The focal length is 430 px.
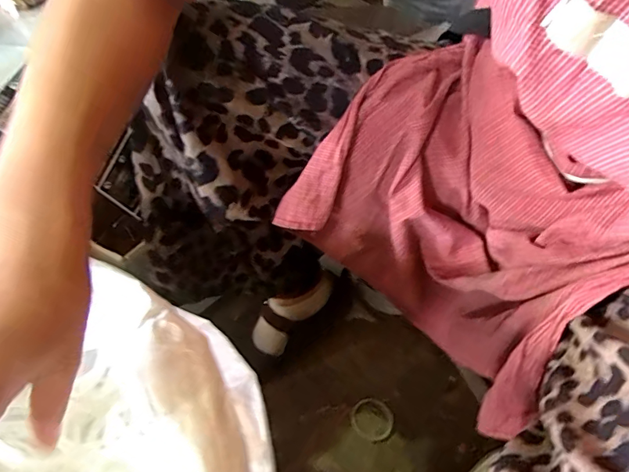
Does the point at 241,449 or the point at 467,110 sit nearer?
the point at 241,449

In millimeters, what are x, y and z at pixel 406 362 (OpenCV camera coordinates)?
(155, 212, 718)

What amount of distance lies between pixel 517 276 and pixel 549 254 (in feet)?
0.131

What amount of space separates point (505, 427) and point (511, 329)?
3.67 inches

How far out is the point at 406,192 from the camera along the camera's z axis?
1.408ft

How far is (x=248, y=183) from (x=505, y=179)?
0.799ft

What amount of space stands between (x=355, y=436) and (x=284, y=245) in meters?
0.337

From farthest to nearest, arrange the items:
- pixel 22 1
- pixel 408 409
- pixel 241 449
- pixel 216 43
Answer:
pixel 408 409 → pixel 22 1 → pixel 216 43 → pixel 241 449

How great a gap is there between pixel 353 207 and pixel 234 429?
269 millimetres

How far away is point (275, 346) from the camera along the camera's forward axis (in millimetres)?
680

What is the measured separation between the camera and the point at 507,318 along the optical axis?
41.5cm

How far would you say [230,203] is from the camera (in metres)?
0.430

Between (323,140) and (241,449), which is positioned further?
(323,140)

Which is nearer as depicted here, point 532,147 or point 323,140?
point 532,147

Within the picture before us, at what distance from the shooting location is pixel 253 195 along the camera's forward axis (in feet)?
1.445

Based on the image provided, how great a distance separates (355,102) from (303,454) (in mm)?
520

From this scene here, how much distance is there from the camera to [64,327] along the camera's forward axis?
225 mm

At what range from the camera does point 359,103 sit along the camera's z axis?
1.332 ft

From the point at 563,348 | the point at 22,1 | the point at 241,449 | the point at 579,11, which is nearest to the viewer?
the point at 579,11

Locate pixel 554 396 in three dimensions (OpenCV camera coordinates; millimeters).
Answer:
(151, 100, 268)

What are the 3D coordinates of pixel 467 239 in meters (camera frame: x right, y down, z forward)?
(0.170, 0.003, 0.474)

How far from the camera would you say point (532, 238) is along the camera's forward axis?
0.380 metres

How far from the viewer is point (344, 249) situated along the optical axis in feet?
1.704
